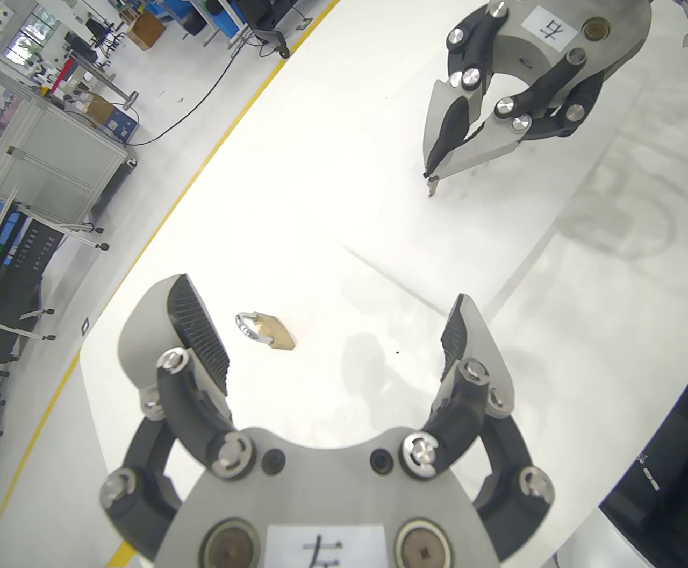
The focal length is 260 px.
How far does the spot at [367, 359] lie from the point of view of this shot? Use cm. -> Roughly 23.0 cm from the viewpoint.
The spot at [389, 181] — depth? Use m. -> It's roughly 0.269 m from the lens.
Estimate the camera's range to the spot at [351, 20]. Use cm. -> Estimated at 37.9 cm.
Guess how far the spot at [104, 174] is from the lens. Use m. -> The spot at [104, 174] sits about 2.315 m away.
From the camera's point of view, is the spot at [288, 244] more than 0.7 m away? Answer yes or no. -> no
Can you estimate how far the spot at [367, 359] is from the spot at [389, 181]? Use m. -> Looks like 0.182 m.
